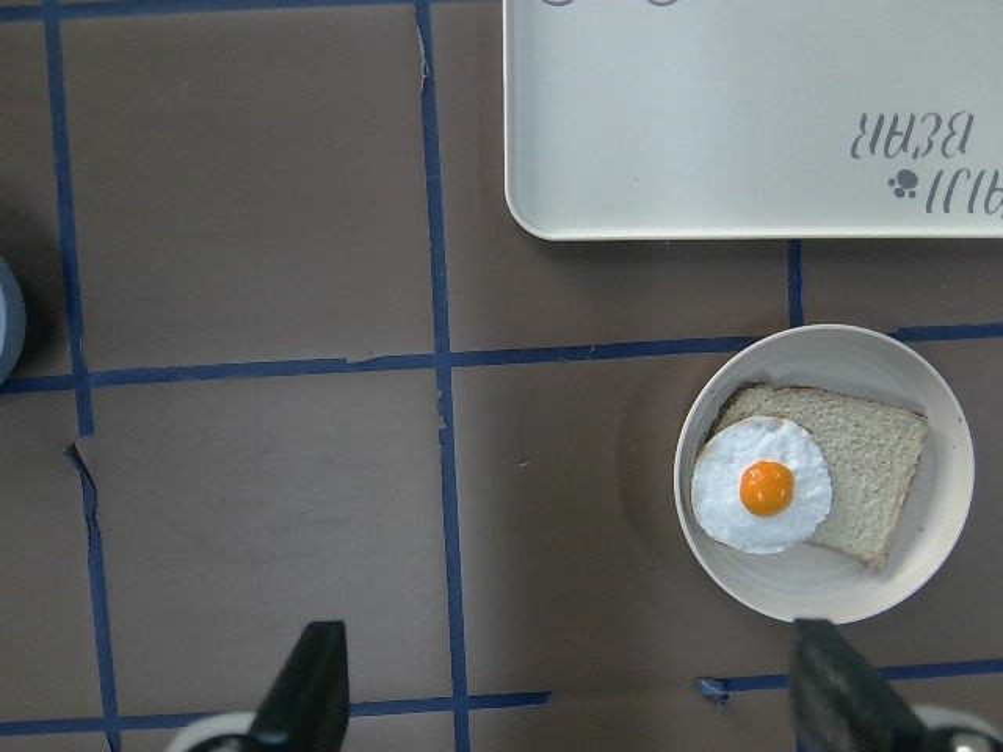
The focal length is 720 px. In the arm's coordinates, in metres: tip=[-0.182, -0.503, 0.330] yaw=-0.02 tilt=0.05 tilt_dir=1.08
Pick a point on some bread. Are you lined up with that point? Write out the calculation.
Bread: pixel (869, 439)
Spot straight below the gripper: (512, 433)
Gap right in the picture ≈ 0.236 m
Gap up in the picture ≈ -0.004 m
Picture right, in the arm's axes = (cos(yaw), sin(yaw)) = (cos(-0.02), sin(-0.02)) = (1.000, -0.020)
Picture up, in the arm's axes = (-sin(yaw), cos(yaw)) = (0.020, 1.000)
Move = gap right × picture right + gap up × picture up = 0.236 × (1.000, -0.020) + (-0.004) × (0.020, 1.000) = (0.236, -0.009) m
Target = tip + move = (-0.182, -0.503) + (0.236, -0.009) = (0.054, -0.512) m
Distance to move = √(0.236² + (-0.009)²) = 0.236 m
Lined up (within 0.02 m)? 0.236 ≥ 0.02, so no
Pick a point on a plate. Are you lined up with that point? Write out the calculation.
Plate: pixel (806, 580)
Spot straight below the gripper: (512, 433)
Gap right in the picture ≈ 0.200 m
Gap up in the picture ≈ -0.102 m
Picture right, in the arm's axes = (cos(yaw), sin(yaw)) = (cos(-0.02), sin(-0.02)) = (1.000, -0.020)
Picture up, in the arm's axes = (-sin(yaw), cos(yaw)) = (0.020, 1.000)
Move = gap right × picture right + gap up × picture up = 0.200 × (1.000, -0.020) + (-0.102) × (0.020, 1.000) = (0.198, -0.106) m
Target = tip + move = (-0.182, -0.503) + (0.198, -0.106) = (0.016, -0.609) m
Distance to move = √(0.198² + (-0.106)²) = 0.225 m
Lined up (within 0.02 m)? 0.225 ≥ 0.02, so no
